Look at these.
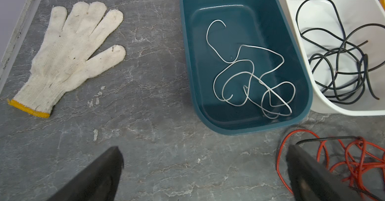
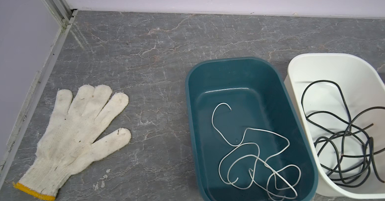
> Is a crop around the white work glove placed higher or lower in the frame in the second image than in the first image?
lower
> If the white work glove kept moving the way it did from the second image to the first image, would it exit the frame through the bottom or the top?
the top
